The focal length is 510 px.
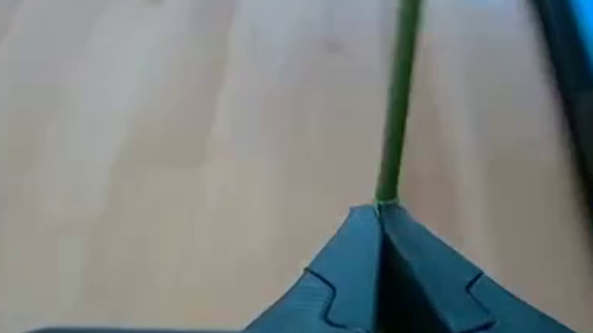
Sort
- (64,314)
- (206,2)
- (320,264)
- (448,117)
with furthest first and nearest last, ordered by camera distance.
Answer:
(206,2) > (448,117) > (64,314) > (320,264)

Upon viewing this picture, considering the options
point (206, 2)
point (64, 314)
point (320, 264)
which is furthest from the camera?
point (206, 2)

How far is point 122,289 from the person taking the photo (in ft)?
0.781

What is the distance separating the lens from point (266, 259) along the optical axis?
24.5 centimetres

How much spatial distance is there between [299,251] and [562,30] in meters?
0.217

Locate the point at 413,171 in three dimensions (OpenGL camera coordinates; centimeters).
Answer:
(6.2, -0.2, -26.9)

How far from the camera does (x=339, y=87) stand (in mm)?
299

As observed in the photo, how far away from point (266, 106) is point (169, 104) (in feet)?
0.179

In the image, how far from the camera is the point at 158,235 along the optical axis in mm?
252

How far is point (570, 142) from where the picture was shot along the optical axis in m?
0.275

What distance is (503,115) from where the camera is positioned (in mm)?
286

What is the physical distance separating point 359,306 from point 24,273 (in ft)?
0.737

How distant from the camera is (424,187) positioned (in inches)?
10.41

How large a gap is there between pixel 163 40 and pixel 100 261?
5.66 inches

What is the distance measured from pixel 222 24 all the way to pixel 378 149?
132mm

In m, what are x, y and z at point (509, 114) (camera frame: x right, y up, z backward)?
(0.122, 0.030, -0.286)

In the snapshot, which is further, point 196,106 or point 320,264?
point 196,106

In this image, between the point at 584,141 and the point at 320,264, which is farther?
the point at 584,141

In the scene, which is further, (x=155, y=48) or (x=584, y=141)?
(x=155, y=48)

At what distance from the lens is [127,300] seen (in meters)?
0.235

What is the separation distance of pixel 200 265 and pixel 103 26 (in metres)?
0.177

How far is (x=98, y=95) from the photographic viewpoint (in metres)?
0.297

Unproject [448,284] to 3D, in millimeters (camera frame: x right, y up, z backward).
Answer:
(21, -16, -71)
